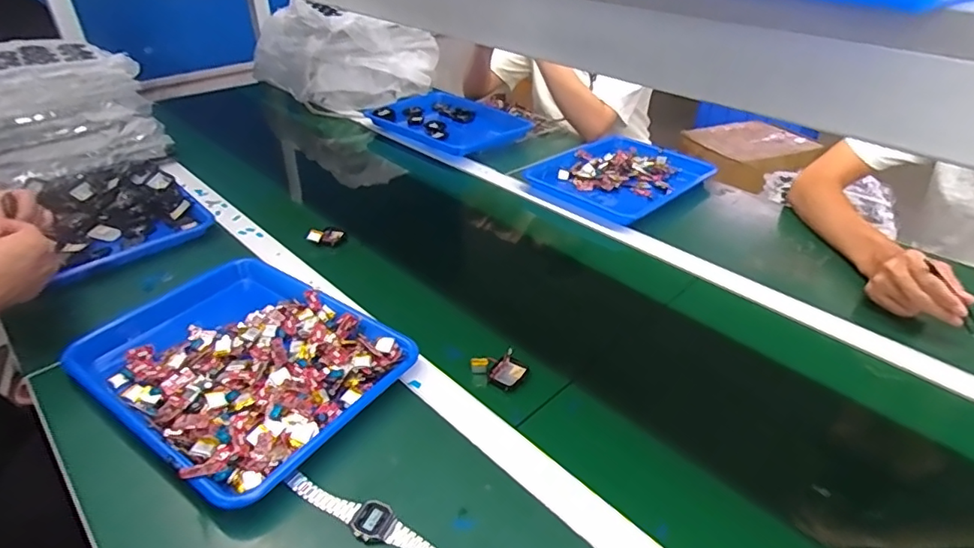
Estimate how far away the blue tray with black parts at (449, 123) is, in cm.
123.7
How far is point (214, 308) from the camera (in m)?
0.59
